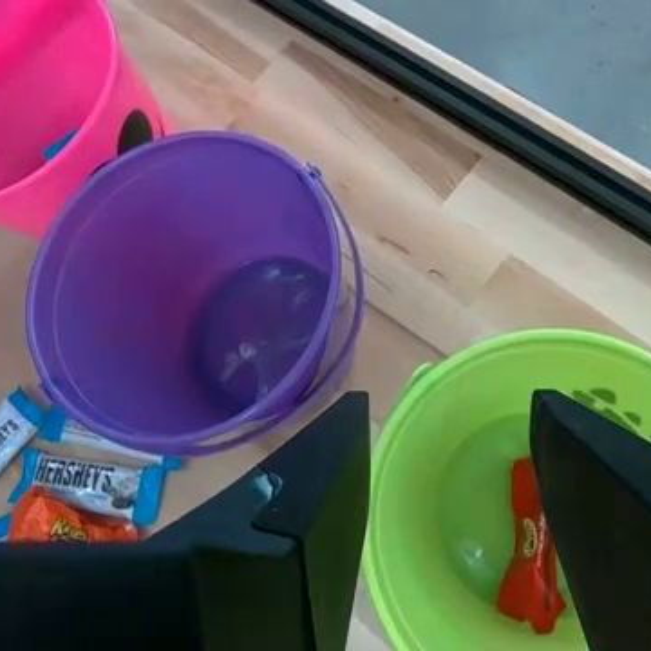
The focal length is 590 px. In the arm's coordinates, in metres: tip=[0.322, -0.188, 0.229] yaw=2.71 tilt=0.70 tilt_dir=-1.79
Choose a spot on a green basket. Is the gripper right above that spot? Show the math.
Green basket: at (630, 407)
Spot straight below the gripper: (502, 488)
Error right in the image ≈ 0.060 m
Error up in the image ≈ 0.031 m
Image right, in the arm's axes = (cos(yaw), sin(yaw)) = (cos(2.71), sin(2.71)) = (-0.908, 0.418)
Image up, in the arm's axes = (-sin(yaw), cos(yaw)) = (-0.418, -0.908)
Move = error right × image right + error up × image up = 0.060 × (-0.908, 0.418) + 0.031 × (-0.418, -0.908) = (-0.067, -0.003) m
Target = tip + move = (0.322, -0.188) + (-0.067, -0.003) = (0.255, -0.191) m
Distance to move = √((-0.067)² + (-0.003)²) = 0.067 m
Lined up (within 0.02 m)? 0.067 ≥ 0.02, so no
